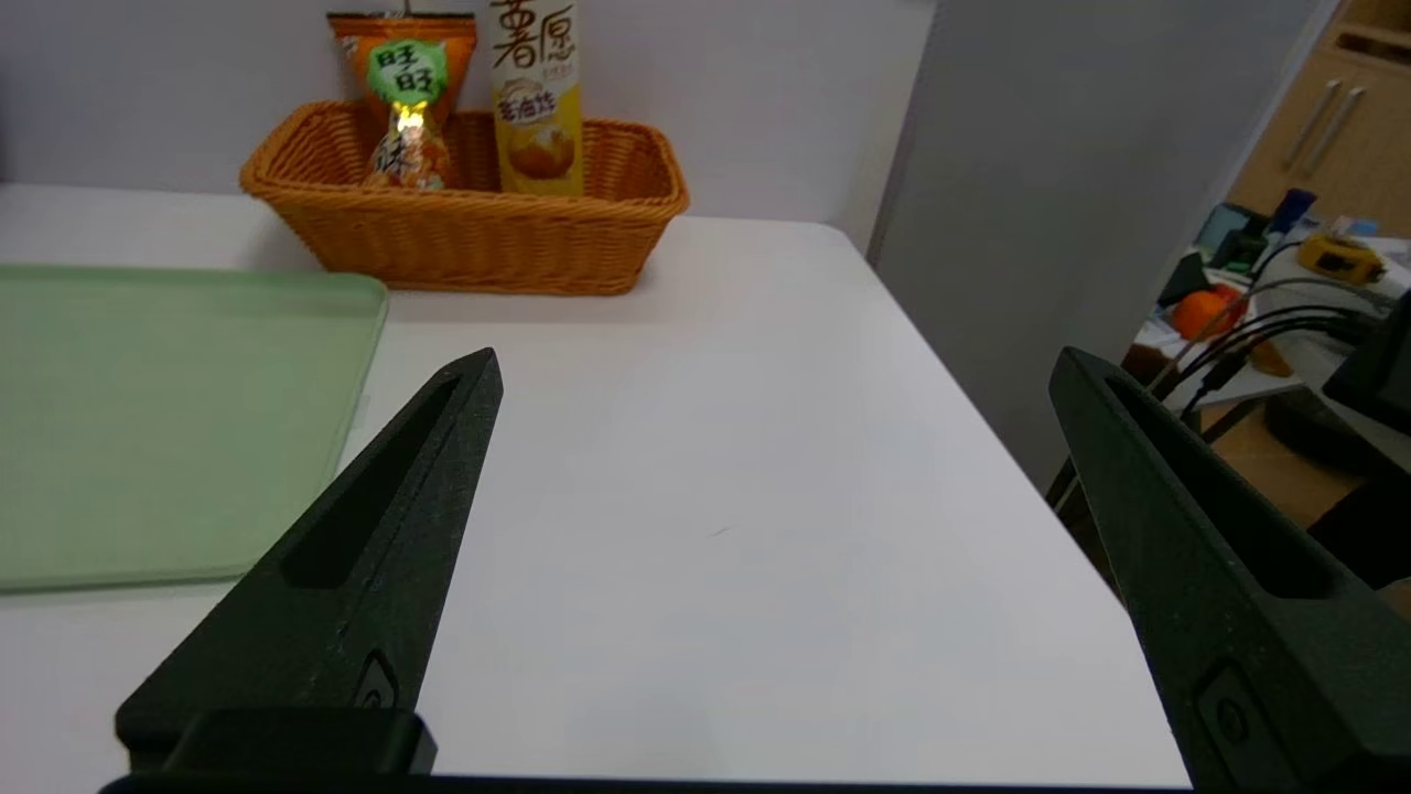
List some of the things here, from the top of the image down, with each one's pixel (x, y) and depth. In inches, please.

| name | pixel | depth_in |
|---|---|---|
| yellow snack box | [535, 53] | 18.6 |
| brown wicker basket | [310, 169] | 20.6 |
| green tray | [155, 425] | 14.9 |

